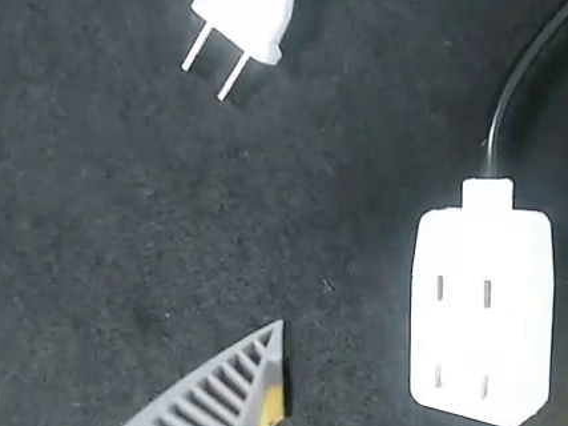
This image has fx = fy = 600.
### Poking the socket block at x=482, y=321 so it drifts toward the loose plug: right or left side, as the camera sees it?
Right

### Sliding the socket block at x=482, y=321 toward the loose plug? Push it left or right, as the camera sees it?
Left

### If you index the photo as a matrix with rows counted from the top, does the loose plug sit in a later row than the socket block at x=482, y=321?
No

